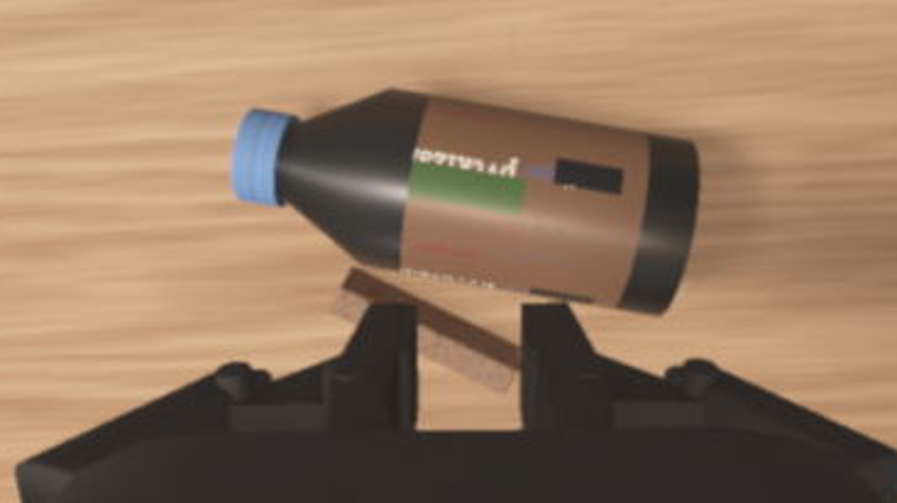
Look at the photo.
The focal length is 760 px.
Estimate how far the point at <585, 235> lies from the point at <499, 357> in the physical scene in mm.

82 mm

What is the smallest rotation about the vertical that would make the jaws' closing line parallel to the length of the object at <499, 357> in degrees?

27 deg

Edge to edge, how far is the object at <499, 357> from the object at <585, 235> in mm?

21 mm

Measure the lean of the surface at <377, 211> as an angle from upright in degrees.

90 deg

